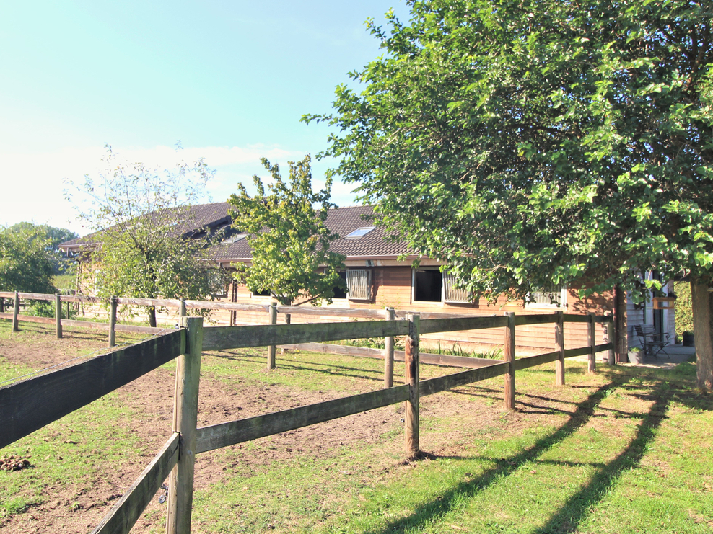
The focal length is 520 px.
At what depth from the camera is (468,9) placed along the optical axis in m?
8.45

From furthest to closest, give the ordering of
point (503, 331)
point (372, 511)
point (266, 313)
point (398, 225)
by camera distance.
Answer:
point (266, 313)
point (503, 331)
point (398, 225)
point (372, 511)

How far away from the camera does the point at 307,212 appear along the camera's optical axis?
15.0 meters

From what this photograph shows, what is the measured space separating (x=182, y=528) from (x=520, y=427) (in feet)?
14.9

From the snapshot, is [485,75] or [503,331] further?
[503,331]

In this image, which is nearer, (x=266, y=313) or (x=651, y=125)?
(x=651, y=125)

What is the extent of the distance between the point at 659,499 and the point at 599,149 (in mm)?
4229

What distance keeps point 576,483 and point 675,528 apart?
0.84 m

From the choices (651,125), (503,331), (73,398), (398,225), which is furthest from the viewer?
(503,331)

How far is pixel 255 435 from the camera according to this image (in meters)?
3.43

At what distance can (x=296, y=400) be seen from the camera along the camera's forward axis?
24.9 ft

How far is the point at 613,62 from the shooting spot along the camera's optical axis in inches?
265

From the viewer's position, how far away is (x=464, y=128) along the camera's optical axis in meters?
8.47

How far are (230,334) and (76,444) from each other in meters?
3.07

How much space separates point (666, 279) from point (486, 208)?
2.59 meters

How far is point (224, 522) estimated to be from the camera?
3554mm

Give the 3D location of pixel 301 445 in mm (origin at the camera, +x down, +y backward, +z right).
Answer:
(1904, -5523, -594)

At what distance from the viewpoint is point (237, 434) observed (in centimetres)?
335

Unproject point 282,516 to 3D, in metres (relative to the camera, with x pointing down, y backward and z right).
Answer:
(1.79, -3.73, -0.54)

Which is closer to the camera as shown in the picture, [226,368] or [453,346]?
[226,368]

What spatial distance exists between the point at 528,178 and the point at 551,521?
18.7 ft

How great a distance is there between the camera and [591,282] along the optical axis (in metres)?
12.7

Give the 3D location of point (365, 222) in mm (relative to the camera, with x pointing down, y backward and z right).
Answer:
(-1907, -21887, 361)
